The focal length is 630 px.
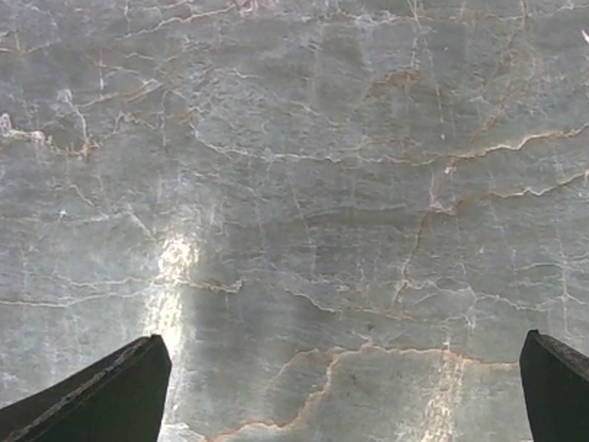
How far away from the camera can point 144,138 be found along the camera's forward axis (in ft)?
0.855

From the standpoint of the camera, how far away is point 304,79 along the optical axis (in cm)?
26.5

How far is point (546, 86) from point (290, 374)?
166 mm

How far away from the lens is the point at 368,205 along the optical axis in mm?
263

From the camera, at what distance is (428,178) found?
0.265 m

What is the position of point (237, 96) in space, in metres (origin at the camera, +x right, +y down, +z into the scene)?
(-0.022, -0.050, 0.263)

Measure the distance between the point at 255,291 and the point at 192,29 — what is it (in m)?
0.109

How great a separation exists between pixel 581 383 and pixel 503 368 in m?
0.163

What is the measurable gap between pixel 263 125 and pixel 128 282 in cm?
8.4

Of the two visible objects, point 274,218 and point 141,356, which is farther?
point 274,218

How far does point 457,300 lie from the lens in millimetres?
262

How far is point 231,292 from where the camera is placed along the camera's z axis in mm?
259

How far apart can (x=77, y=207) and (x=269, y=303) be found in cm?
8.5

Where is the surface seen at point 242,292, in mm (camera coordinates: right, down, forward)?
(-21, 30, 259)

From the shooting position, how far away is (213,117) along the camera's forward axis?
0.861 ft

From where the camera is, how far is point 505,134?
268 millimetres

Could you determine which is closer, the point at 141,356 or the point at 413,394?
the point at 141,356

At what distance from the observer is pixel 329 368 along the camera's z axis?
25.8cm

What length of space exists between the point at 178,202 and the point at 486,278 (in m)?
0.133

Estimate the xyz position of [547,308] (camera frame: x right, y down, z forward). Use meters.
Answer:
(0.111, 0.038, 0.264)
